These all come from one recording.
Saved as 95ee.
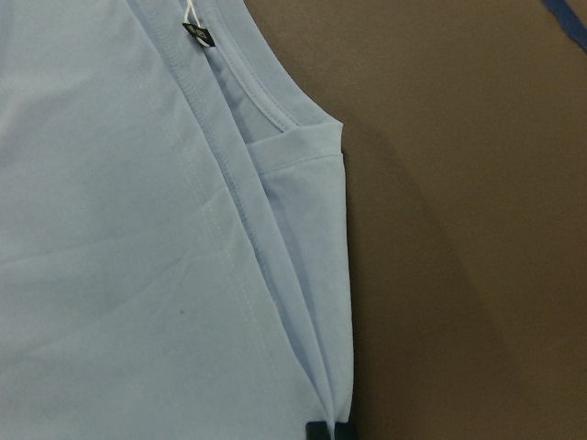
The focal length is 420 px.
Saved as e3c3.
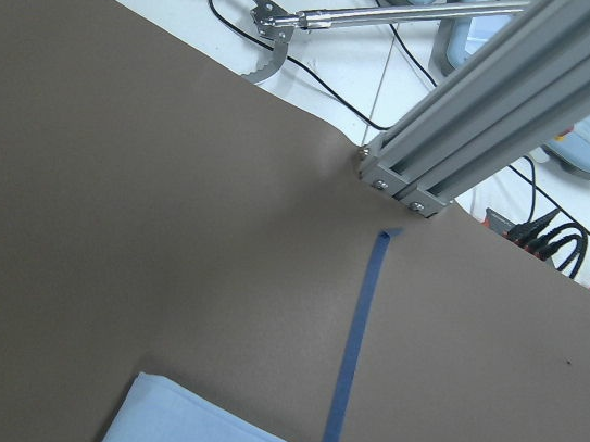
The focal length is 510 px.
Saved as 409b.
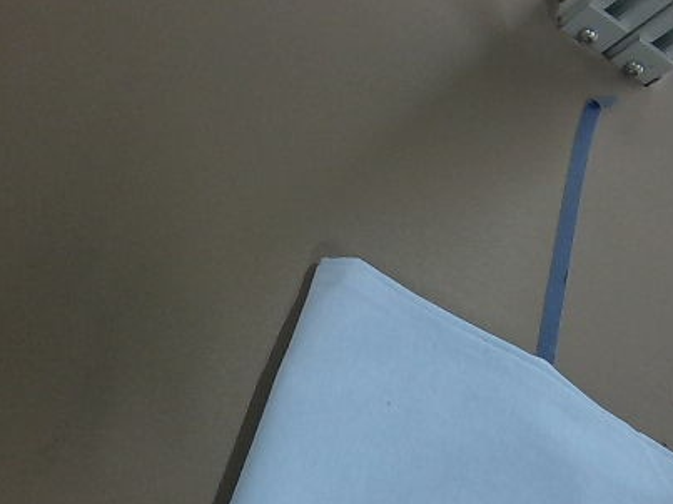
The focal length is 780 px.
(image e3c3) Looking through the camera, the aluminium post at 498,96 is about 0.273m away.
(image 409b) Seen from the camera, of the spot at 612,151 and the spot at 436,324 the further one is the spot at 612,151.
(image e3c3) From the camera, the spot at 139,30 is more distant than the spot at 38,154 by 0.061m.
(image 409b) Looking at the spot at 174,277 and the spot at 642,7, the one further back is the spot at 642,7.
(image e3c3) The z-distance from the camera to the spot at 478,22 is 0.680m.
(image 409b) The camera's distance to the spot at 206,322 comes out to 0.268m.
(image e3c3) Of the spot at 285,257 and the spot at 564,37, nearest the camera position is the spot at 564,37.
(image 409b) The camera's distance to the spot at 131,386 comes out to 0.249m.
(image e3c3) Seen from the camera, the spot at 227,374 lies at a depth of 0.265m.
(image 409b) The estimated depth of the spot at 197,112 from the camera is 0.294m.
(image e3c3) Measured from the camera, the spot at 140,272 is 0.266m away.
